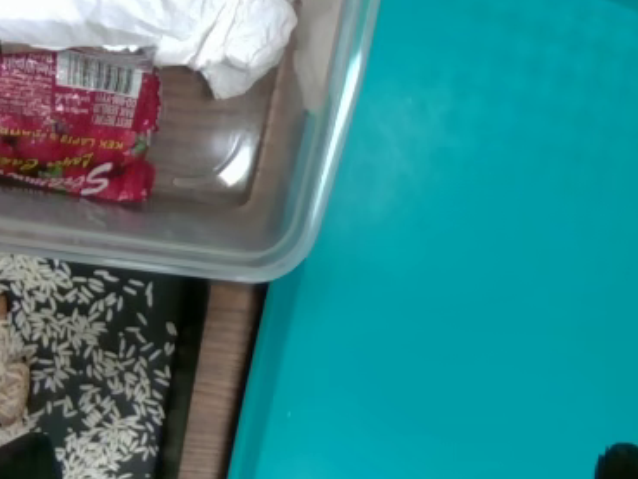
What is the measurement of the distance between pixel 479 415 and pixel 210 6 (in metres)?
0.245

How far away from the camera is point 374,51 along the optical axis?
26.8 centimetres

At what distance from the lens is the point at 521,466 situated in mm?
317

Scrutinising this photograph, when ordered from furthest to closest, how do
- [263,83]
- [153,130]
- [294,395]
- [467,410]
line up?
[467,410]
[294,395]
[263,83]
[153,130]

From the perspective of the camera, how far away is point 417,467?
30.4 cm

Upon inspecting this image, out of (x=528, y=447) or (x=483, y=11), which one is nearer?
(x=483, y=11)

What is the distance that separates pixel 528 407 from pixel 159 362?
203mm

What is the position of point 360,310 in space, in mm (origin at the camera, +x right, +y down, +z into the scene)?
(21, 36, 284)

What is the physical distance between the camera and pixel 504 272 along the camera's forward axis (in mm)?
297

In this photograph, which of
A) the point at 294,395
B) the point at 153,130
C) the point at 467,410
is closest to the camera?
the point at 153,130

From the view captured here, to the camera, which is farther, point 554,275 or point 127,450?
point 554,275

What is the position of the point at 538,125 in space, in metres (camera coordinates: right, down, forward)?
(0.113, -0.059, 0.289)

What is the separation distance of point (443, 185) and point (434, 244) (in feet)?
0.099

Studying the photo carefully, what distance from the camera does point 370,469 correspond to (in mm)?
299

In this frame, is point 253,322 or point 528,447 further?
point 528,447

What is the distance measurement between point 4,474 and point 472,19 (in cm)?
26.9

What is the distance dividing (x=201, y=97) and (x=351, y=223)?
0.091 metres

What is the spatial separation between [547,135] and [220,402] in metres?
0.215

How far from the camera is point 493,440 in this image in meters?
0.311

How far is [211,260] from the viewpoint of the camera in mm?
170

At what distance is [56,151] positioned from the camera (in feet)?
0.761

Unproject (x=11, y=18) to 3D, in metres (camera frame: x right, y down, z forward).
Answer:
(-0.116, -0.083, 0.217)

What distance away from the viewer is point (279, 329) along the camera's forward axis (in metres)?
0.275
